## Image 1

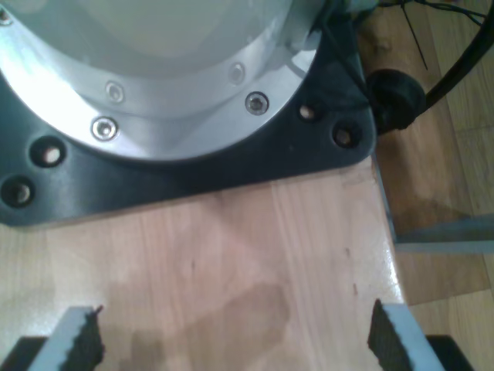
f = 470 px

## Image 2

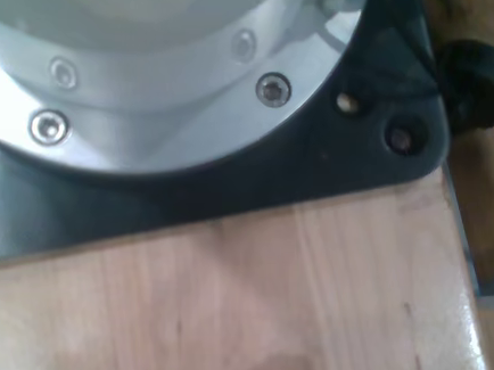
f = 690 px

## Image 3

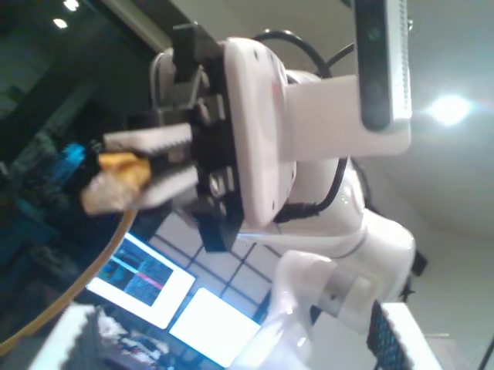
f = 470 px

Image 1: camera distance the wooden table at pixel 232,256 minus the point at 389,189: -77.1 cm.
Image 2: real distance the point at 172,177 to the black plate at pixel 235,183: 1.5 cm.
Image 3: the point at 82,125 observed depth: 312.0 cm.
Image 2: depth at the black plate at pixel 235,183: 16.3 cm.
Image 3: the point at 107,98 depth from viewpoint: 320.5 cm.
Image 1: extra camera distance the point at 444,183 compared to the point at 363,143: 77.9 cm.
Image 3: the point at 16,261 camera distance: 278.6 cm.
